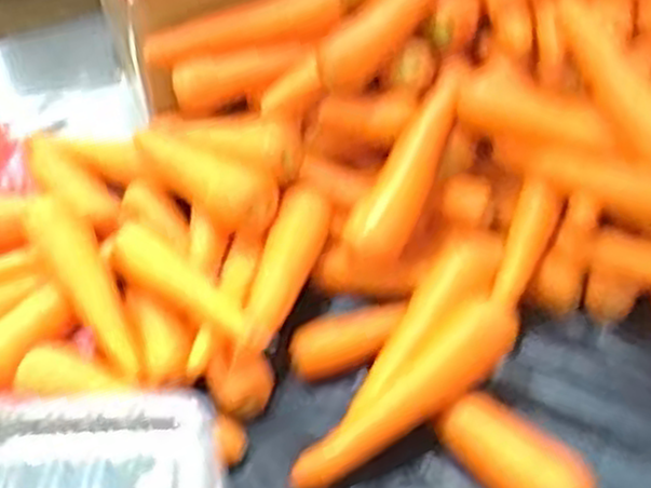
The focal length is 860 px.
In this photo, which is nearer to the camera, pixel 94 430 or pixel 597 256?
pixel 94 430

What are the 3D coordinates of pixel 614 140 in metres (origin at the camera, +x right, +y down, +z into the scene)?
(0.230, -0.082, 0.678)

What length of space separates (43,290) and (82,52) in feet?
1.509

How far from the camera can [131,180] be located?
0.812 metres

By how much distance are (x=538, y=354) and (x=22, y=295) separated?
0.420m

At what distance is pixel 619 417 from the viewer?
2.116 ft

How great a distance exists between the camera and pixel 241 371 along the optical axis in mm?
641

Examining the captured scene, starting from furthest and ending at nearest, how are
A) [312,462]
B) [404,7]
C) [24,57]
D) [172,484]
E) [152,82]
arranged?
[24,57] → [152,82] → [404,7] → [312,462] → [172,484]

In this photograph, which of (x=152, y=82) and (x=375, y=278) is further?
(x=152, y=82)

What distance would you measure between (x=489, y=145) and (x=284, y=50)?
0.208 metres

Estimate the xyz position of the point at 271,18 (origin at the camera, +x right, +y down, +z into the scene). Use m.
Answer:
(-0.050, -0.208, 0.801)

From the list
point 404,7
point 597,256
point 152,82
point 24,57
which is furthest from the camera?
point 24,57

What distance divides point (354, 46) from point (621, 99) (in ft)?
0.761

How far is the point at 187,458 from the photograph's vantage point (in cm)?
52.4

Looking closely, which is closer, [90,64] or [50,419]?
[50,419]

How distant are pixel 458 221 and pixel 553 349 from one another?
138mm

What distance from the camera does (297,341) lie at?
680 millimetres

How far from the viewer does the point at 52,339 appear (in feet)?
2.240

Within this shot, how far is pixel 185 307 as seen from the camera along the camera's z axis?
2.180ft

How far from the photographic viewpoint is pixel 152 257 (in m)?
0.709

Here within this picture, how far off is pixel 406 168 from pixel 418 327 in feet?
0.492

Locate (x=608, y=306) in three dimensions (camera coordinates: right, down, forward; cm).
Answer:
(23.2, 5.1, 70.0)

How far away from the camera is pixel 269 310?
25.65 inches
